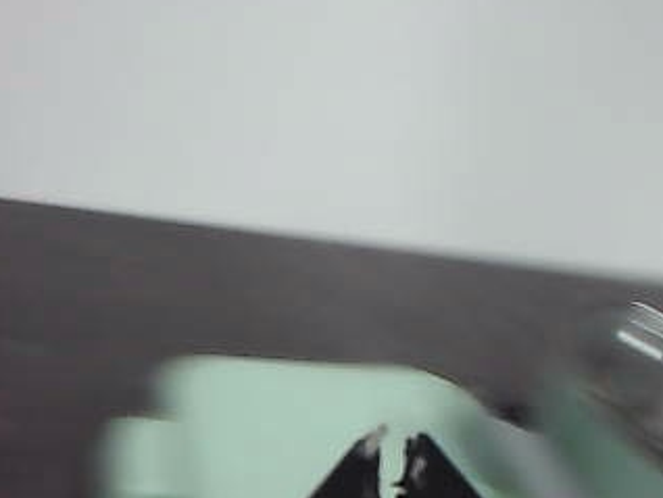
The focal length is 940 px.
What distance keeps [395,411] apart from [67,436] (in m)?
0.181

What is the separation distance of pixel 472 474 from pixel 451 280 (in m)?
0.393

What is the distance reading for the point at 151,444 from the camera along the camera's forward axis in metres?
0.415

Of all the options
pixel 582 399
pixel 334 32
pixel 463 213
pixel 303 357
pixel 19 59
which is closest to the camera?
pixel 582 399

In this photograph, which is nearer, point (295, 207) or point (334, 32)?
point (334, 32)

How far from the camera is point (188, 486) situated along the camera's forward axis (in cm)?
39.3

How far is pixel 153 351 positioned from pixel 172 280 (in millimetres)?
90

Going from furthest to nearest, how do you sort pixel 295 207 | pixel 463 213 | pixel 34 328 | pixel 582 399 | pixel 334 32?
1. pixel 463 213
2. pixel 295 207
3. pixel 334 32
4. pixel 34 328
5. pixel 582 399

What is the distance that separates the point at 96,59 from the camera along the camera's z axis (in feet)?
2.329

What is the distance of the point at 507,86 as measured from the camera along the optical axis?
82.8 cm

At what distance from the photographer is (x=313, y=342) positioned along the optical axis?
671 millimetres

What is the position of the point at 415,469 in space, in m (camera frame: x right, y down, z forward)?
(0.010, 0.026, 0.112)

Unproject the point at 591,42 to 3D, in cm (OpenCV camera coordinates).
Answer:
(23.1, -18.4, 83.1)

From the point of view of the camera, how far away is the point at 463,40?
2.600 feet

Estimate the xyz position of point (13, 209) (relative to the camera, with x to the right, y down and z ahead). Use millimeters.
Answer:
(-234, -29, 718)

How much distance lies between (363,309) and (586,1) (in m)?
0.336

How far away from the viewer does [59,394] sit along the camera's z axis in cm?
55.2

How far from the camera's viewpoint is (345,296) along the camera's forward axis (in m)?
0.741

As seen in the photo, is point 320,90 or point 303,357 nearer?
point 303,357

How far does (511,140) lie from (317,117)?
19.0 cm

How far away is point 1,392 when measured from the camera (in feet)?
1.776

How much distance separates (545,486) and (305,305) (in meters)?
0.341

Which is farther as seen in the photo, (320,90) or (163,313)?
(320,90)
